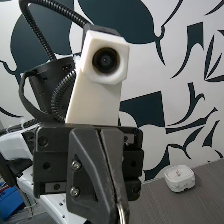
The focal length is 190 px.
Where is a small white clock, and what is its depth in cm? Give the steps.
Location: (179, 177)
Opposite edges: (165, 183), (194, 173)
Size in pixels = sqrt((194 - 165)^2 + (183 - 173)^2) = 31 px
Real size ≈ 9.9 cm
Distance = focal length * real size / size in pixels = 190 * 9.9 / 31 = 60.7 cm
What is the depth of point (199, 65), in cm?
66.1
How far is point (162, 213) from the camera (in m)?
0.569
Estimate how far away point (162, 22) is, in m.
0.587
